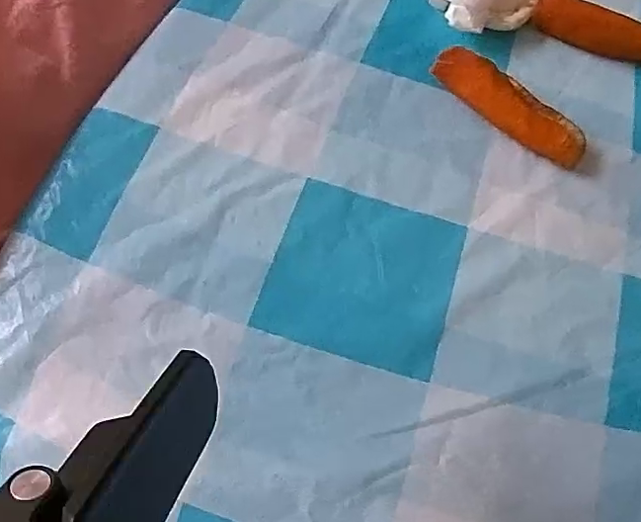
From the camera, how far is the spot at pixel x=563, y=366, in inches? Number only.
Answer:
7.0
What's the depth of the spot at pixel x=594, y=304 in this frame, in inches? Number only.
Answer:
7.3
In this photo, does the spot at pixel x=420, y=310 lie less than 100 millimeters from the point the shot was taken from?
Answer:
no
